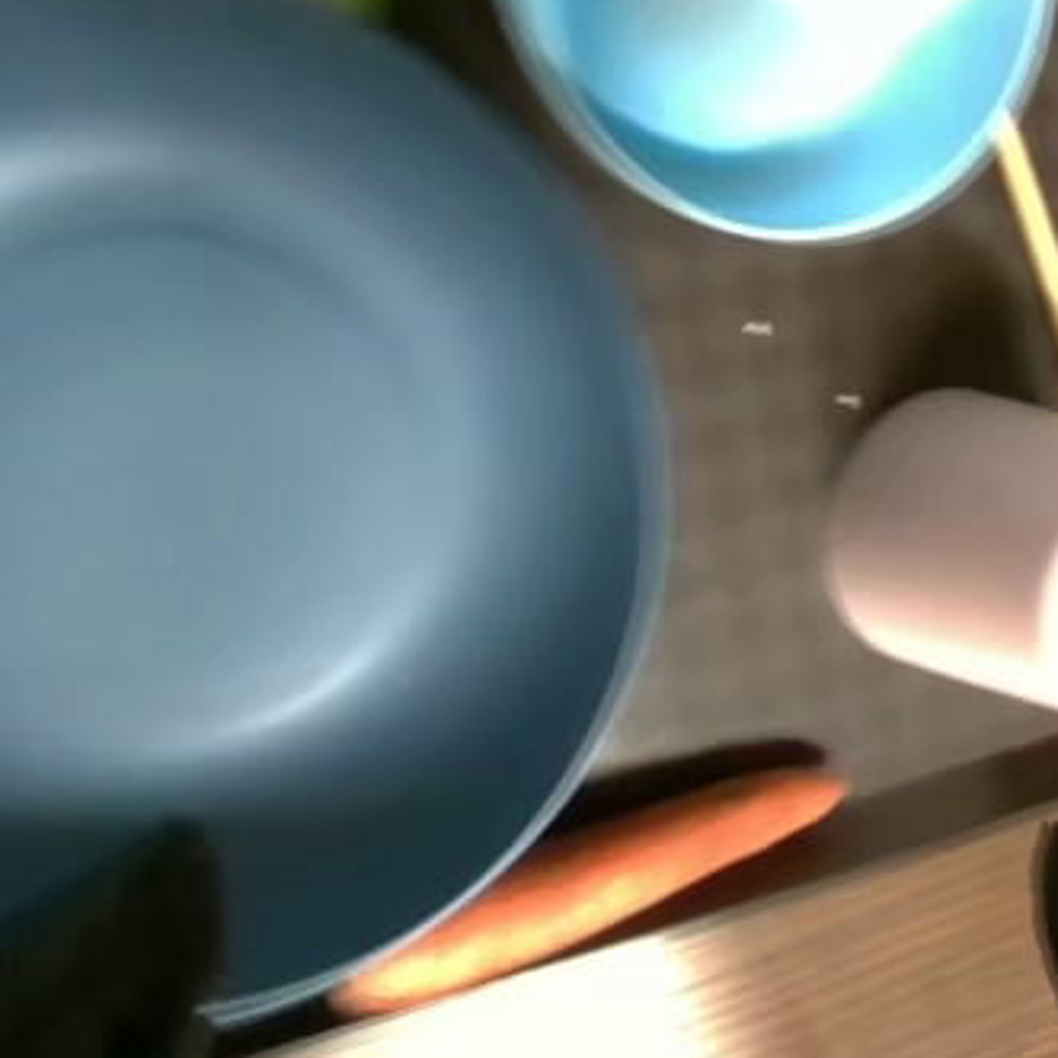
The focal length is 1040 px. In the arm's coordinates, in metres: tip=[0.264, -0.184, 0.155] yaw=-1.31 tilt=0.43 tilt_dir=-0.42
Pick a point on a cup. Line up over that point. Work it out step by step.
Cup: at (1050, 551)
Where the gripper would land: (428, 565)
Error right in the image ≈ 0.115 m
Error up in the image ≈ 0.011 m
Image right, in the arm's axes = (cos(yaw), sin(yaw)) = (cos(-1.31), sin(-1.31)) = (0.258, -0.966)
Image up, in the arm's axes = (-sin(yaw), cos(yaw)) = (0.966, 0.258)
Move = error right × image right + error up × image up = 0.115 × (0.258, -0.966) + 0.011 × (0.966, 0.258) = (0.040, -0.108) m
New position = tip + move = (0.264, -0.184) + (0.040, -0.108) = (0.304, -0.292) m
Length of the move = √(0.040² + (-0.108)²) = 0.115 m
Lined up to begin with (within 0.02 m)? 0.115 ≥ 0.02, so no
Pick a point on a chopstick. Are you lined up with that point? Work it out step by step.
Chopstick: at (1021, 180)
Where the gripper would land: (428, 565)
Error right in the image ≈ 0.158 m
Error up in the image ≈ 0.098 m
Image right, in the arm's axes = (cos(yaw), sin(yaw)) = (cos(-1.31), sin(-1.31)) = (0.258, -0.966)
Image up, in the arm's axes = (-sin(yaw), cos(yaw)) = (0.966, 0.258)
Move = error right × image right + error up × image up = 0.158 × (0.258, -0.966) + 0.098 × (0.966, 0.258) = (0.135, -0.127) m
New position = tip + move = (0.264, -0.184) + (0.135, -0.127) = (0.399, -0.311) m
Length of the move = √(0.135² + (-0.127)²) = 0.185 m
Lined up (within 0.02 m)? 0.185 ≥ 0.02, so no
